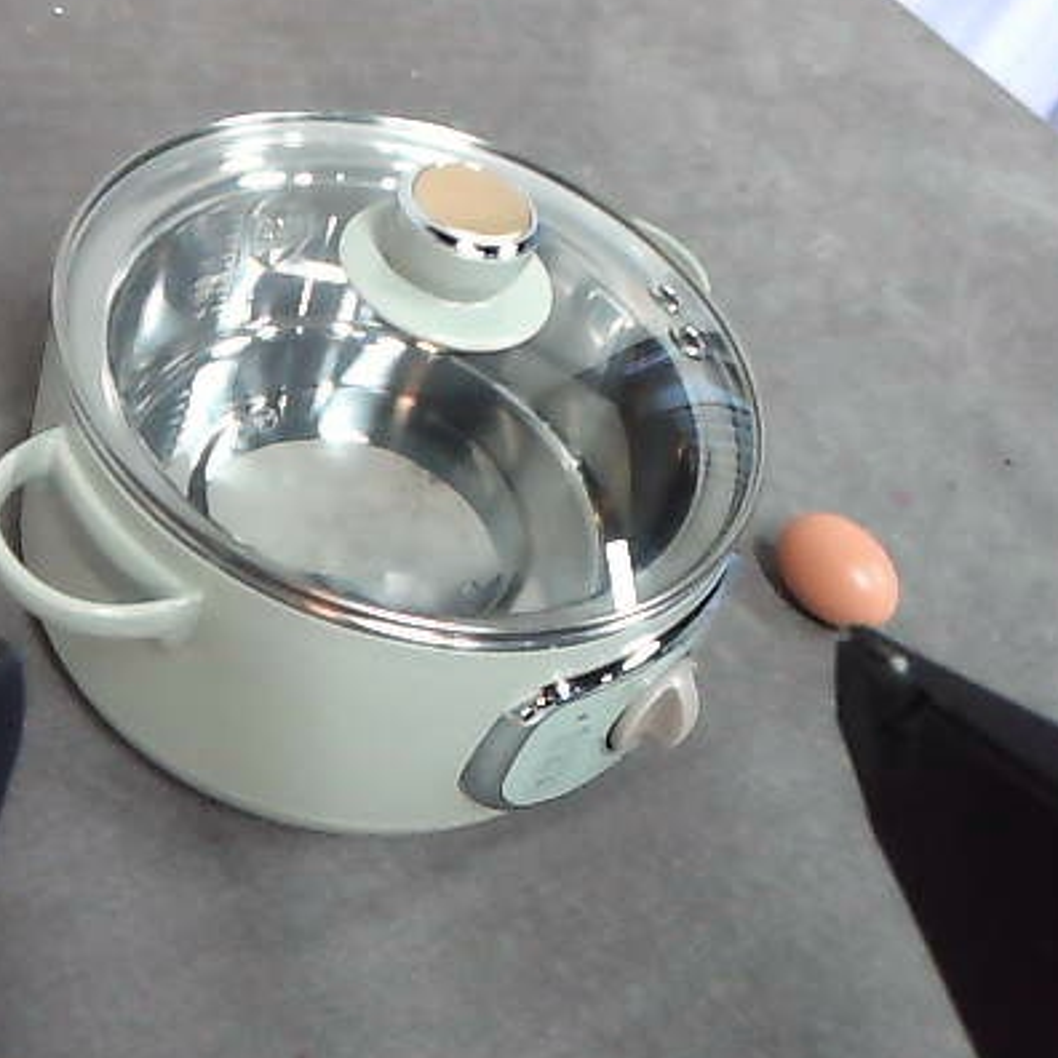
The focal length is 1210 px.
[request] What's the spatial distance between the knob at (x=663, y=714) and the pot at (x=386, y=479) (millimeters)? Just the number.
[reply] 172
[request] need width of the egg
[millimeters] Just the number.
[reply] 47
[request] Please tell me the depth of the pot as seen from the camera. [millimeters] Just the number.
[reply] 511
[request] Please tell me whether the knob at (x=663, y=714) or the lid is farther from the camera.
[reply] lid
